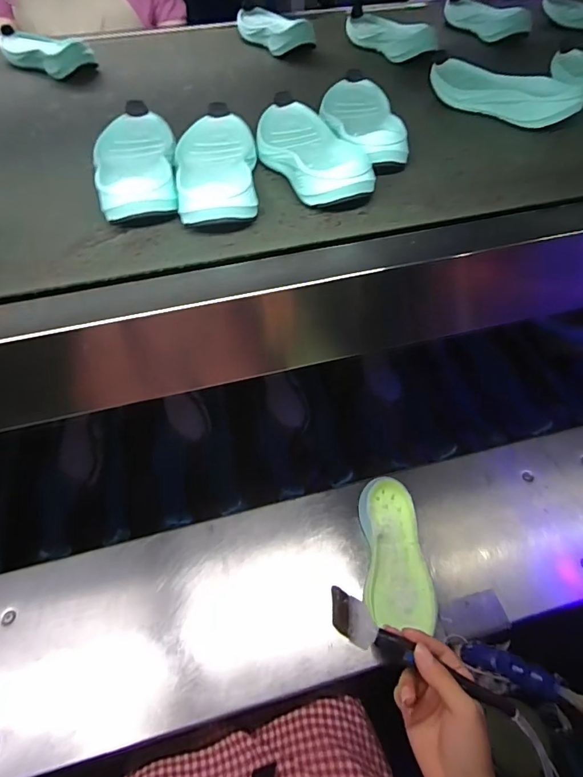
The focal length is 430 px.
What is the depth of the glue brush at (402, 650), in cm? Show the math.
Edge pixels: (331, 596), (514, 717)
Physical size across the line of sight ≈ 19.5 cm
Size in the image = √((514 - 331)² + (717 - 596)²) = 219 px
Distance = focal length · physical size / size in the image = 430 · 19.5 / 219 = 38.3 cm
